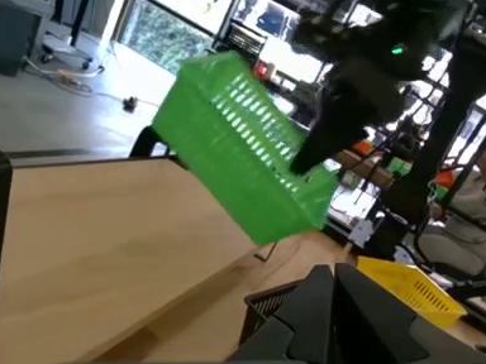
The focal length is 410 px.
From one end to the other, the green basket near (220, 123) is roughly 16 centimetres.
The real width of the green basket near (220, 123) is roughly 10 centimetres.
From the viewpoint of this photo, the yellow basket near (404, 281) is 66 centimetres away.
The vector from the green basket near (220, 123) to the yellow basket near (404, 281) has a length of 44 centimetres.
